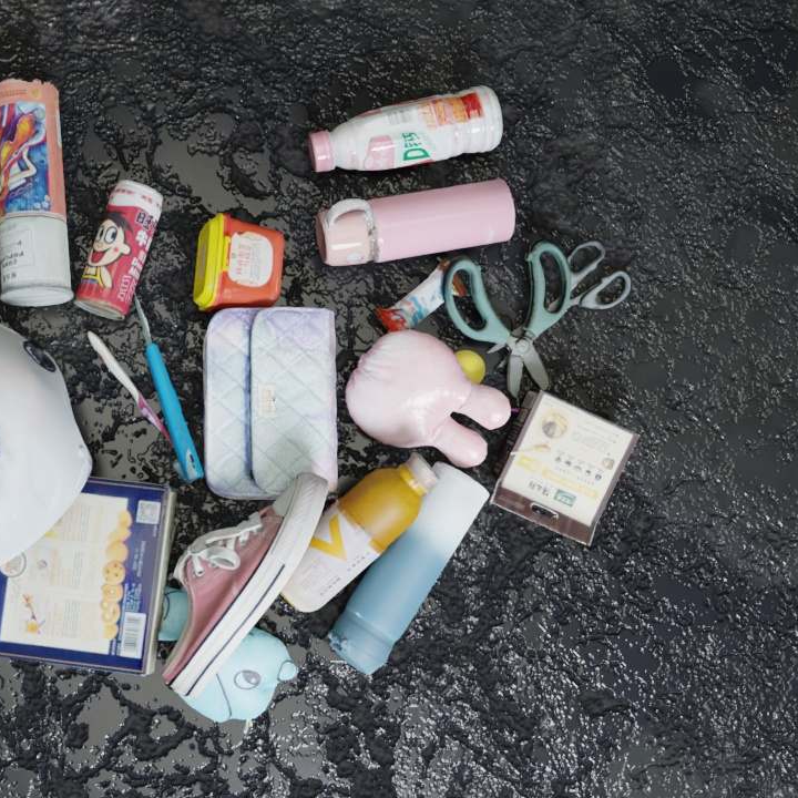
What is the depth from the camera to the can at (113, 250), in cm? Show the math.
Opposite edges: (142, 183), (97, 315)
Real size across the line of sight ~ 14.1 cm
Size in the image = sqrt((142 - 97)**2 + (315 - 183)**2) = 139 px
Focal length ~ 1020 px
Depth = focal length * real size / size in the image = 1020 * 14.1 / 139 = 103.5 cm
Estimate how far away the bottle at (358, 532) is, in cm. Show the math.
Opposite edges: (282, 597), (429, 465)
Real size across the line of sight ~ 19.4 cm
Size in the image = sqrt((429 - 282)**2 + (597 - 465)**2) = 198 px
Depth = focal length * real size / size in the image = 1020 * 19.4 / 198 = 99.9 cm
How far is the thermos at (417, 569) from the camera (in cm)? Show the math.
Opposite edges: (464, 472), (345, 661)
Real size across the line of sight ~ 22.3 cm
Size in the image = sqrt((464 - 345)**2 + (661 - 472)**2) = 223 px
Depth = focal length * real size / size in the image = 1020 * 22.3 / 223 = 102.0 cm
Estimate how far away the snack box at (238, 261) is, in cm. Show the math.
Opposite edges: (223, 213), (223, 308)
Real size across the line of sight ~ 9.6 cm
Size in the image = 308 - 213 = 95 px
Depth = focal length * real size / size in the image = 1020 * 9.6 / 95 = 103.1 cm
